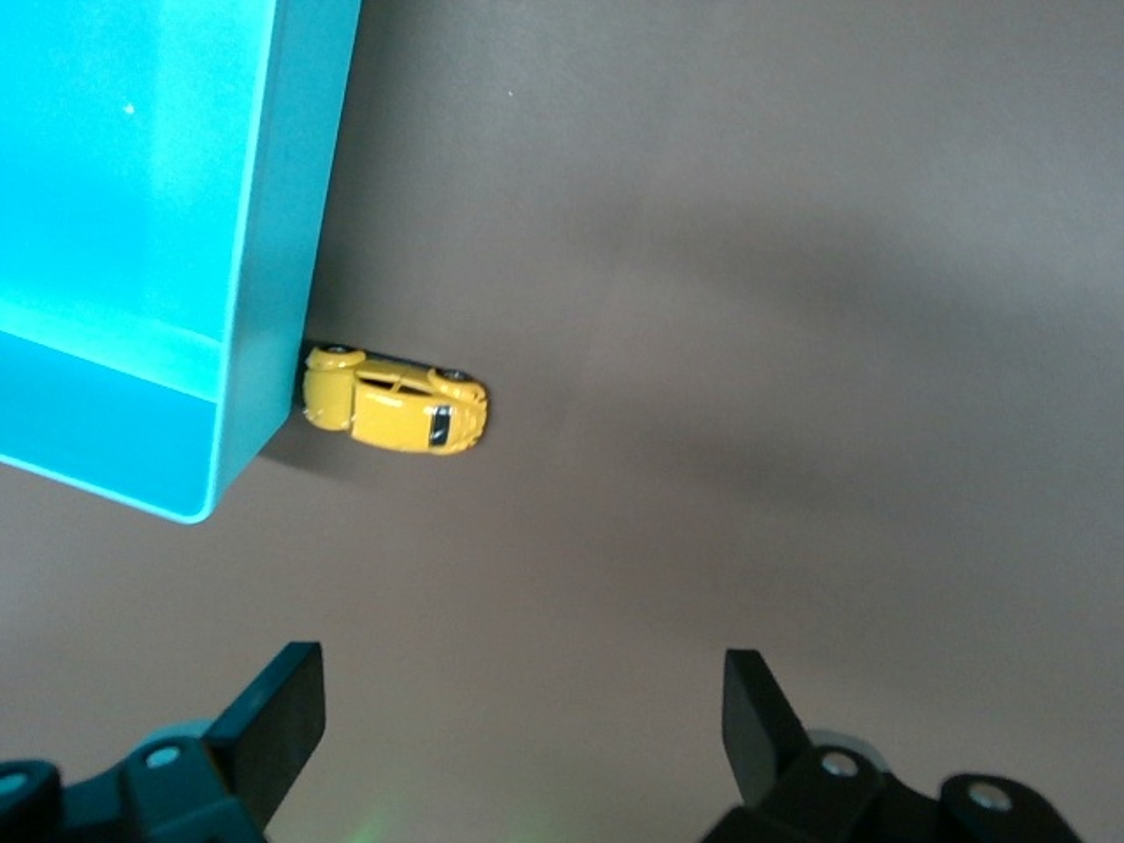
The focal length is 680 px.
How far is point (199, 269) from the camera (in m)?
0.384
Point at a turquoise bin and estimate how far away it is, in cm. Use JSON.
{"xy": [169, 127], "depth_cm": 35.4}
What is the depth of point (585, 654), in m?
0.464
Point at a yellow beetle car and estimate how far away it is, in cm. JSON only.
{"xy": [399, 404], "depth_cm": 37.0}
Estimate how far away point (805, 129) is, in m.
0.326
